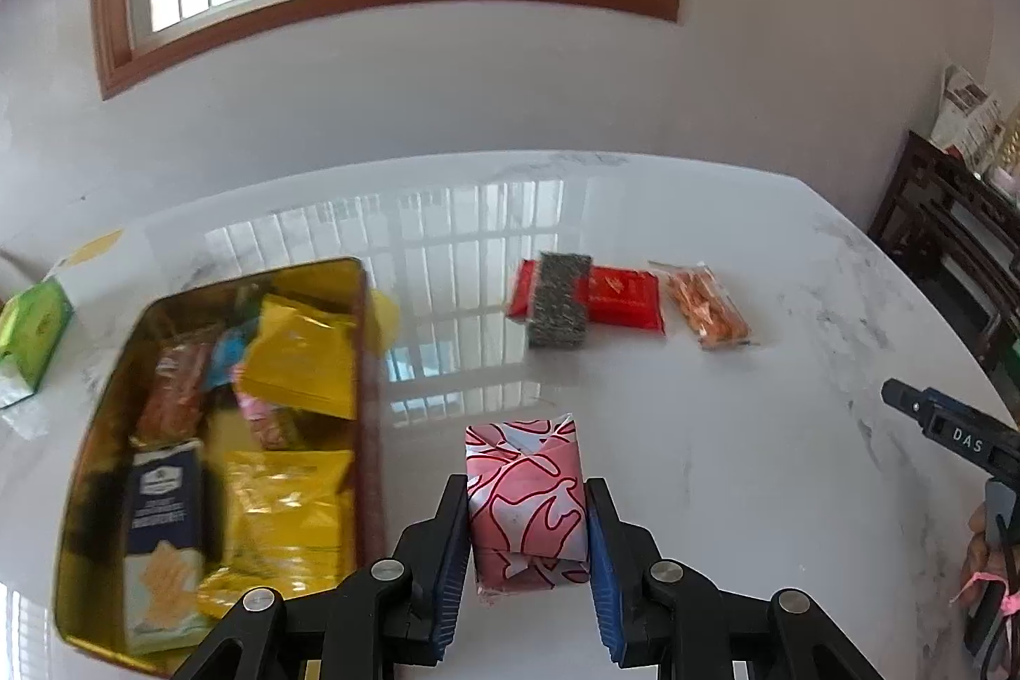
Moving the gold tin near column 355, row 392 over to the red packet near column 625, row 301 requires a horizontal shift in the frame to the right.
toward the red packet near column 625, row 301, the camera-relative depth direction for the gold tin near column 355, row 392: farther
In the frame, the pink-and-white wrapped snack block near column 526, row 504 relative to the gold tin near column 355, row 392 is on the right.
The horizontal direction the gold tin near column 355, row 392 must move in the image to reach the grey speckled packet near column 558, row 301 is right.
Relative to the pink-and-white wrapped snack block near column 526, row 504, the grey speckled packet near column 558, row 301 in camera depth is farther.
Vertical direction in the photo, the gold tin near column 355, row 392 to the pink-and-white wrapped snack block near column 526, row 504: down.
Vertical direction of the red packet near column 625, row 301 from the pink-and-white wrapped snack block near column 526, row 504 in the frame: up
